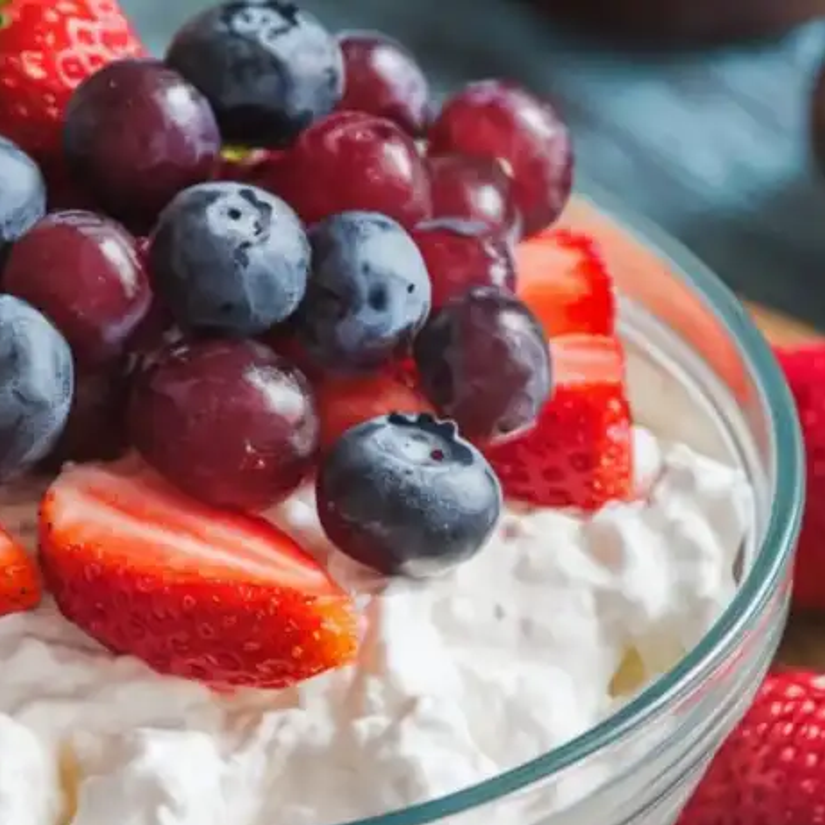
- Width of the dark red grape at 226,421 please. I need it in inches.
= 0.7
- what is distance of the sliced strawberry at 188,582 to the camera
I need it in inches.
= 13.0
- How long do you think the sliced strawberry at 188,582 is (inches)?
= 1.2
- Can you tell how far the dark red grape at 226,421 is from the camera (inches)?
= 13.2
